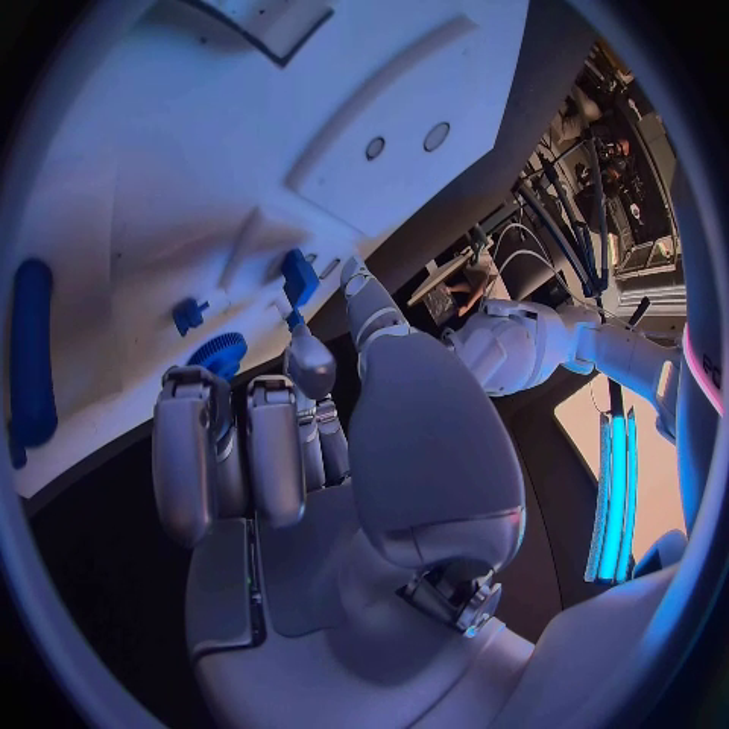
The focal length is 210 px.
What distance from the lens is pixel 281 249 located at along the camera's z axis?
0.11 metres

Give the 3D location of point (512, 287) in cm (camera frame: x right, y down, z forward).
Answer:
(105.1, -42.3, 113.3)

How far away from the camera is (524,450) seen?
5.321 feet

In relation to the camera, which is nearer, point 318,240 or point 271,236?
point 271,236

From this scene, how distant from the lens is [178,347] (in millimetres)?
113

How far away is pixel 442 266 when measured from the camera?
1.42 m

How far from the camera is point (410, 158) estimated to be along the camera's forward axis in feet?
0.34

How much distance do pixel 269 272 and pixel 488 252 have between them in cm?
157.7

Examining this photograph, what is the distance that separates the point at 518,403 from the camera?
2236 millimetres

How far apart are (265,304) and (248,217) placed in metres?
0.09

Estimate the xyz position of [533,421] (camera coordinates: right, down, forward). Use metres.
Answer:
(1.962, 0.514, 1.766)

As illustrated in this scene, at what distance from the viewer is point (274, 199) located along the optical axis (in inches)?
3.31

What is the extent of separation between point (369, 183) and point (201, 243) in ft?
0.32

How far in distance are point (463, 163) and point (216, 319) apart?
0.24m

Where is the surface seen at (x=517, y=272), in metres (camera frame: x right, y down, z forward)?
(1.071, -0.501, 1.089)

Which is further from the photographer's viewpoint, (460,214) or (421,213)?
(460,214)

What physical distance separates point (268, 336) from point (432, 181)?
0.729ft

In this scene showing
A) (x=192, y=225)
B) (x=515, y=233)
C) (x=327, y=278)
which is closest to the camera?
(x=192, y=225)

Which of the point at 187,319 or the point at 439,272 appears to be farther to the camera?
the point at 439,272

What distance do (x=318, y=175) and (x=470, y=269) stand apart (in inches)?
72.17

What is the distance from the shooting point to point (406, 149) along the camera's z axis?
0.09 meters

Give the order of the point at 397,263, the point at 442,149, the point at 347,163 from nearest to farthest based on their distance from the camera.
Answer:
the point at 347,163, the point at 442,149, the point at 397,263

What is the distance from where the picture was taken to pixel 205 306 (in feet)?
0.32
